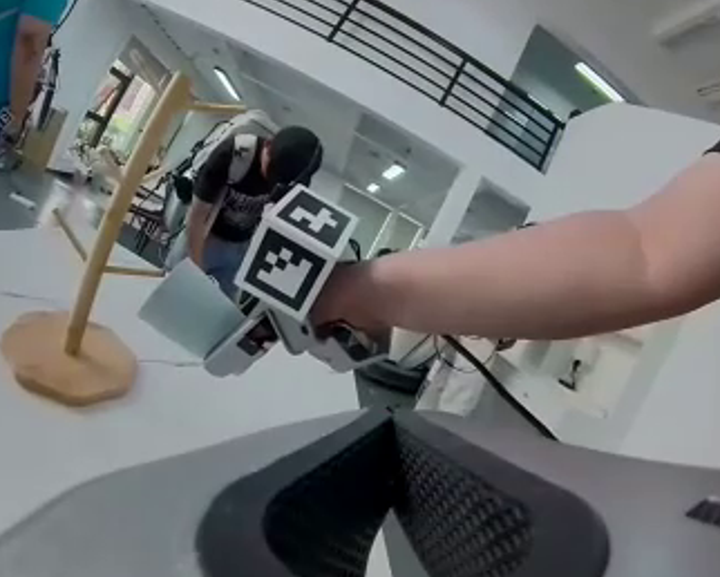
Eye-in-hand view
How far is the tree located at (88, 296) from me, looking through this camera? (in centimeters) Somewhere near 32.4 cm.
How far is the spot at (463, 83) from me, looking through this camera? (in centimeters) Somewhere near 333.5 cm.
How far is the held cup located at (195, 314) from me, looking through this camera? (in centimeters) Somewhere near 31.1 cm.
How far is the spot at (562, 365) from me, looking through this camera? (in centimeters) Somewhere near 223.4 cm.
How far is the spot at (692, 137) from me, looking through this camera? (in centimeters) Somewhere near 174.5 cm.
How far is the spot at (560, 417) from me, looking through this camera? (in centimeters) Somewhere near 205.7 cm.
